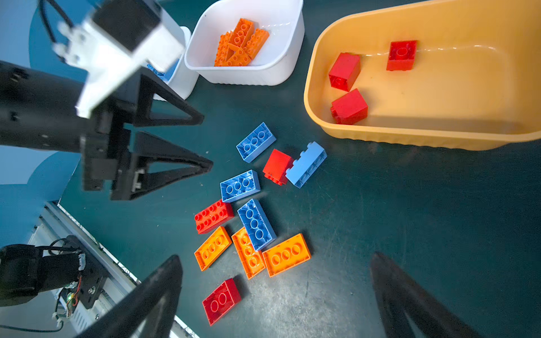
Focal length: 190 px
Lining up with the red lego seen at x=350, y=107 — what's the left/right and up/down move for the gripper? No need to be exact. Use a full sentence.
Answer: You point straight at the red lego seen at x=350, y=107 after moving 11 centimetres to the right and 3 centimetres up.
Could you tell me the side and height adjustment to line the gripper up with the small red plastic brick seen at x=224, y=298? No need to be exact. Use a full sentence.
Answer: Lining the jaws up with the small red plastic brick seen at x=224, y=298 requires a translation of 7 centimetres to the left and 21 centimetres down.
How far above or below the gripper's pointing line does the yellow container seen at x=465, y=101 sit in the in-hand camera? No need to be exact. Use a full sentence.
Answer: In the tool frame, the up-or-down offset from the tool line to the yellow container is 4 centimetres up.
In this image, how far are the gripper's fingertips from the blue brick seen at x=305, y=166? No need to be exact. Use a full sentence.
Answer: Measured at the fingertips, my distance to the blue brick seen at x=305, y=166 is 19 centimetres.
Identify whether the yellow container is left or right of the gripper in the image. Use a full sentence.
Answer: Relative to the gripper, the yellow container is on the right.
Is the gripper going to be short of the red lego seen at x=350, y=107 even after moving 39 centimetres in the direction it points? Reply YES or NO.
Answer: NO
